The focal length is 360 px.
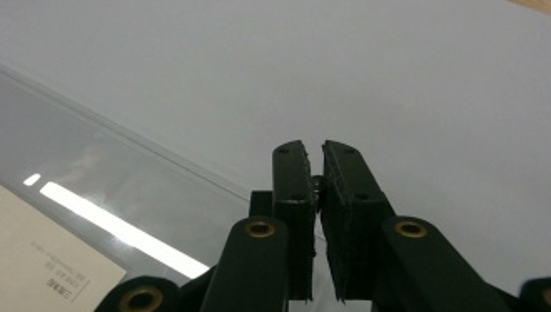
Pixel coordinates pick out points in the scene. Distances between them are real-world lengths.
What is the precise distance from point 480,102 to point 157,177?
18.3 centimetres

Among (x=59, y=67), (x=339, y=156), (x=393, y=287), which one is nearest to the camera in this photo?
(x=393, y=287)

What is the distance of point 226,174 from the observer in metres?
0.173

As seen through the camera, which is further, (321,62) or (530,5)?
(530,5)

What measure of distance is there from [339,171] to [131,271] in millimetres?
103

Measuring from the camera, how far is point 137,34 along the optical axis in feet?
0.735

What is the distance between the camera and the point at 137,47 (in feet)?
0.713

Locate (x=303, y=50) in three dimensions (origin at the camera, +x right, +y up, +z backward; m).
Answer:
(0.017, 0.065, -0.223)

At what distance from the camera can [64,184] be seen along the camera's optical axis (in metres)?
0.166

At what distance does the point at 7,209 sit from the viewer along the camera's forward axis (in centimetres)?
15.8

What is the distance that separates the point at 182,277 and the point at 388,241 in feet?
0.336

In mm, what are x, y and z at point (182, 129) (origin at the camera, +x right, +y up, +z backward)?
(-47, 14, -186)

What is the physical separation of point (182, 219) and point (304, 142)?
0.070 metres

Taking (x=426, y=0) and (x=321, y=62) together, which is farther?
(x=426, y=0)

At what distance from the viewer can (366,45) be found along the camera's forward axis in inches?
9.02

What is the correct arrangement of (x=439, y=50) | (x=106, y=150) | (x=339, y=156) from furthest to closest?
(x=439, y=50) > (x=106, y=150) > (x=339, y=156)

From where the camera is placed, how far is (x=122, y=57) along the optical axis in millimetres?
212

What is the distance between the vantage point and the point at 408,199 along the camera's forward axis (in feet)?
0.562

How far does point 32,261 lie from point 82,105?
0.268ft

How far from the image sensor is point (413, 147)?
0.617 ft

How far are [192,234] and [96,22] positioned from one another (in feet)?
0.519

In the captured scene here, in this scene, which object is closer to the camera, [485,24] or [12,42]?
[12,42]

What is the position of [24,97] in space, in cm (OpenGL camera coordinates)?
(-13.3, 3.1, -19.2)
